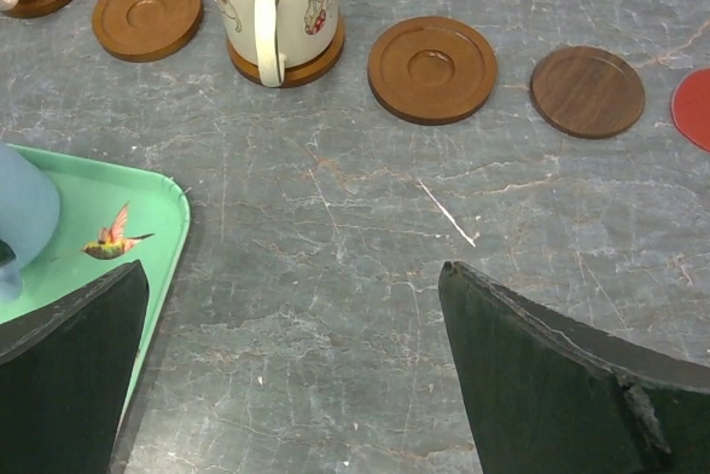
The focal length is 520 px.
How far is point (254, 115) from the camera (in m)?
0.46
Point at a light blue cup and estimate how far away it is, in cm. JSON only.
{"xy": [3, 192], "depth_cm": 36.5}
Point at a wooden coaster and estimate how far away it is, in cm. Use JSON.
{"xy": [586, 84], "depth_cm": 43.4}
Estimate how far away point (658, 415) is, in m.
0.06
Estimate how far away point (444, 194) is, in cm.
41.3
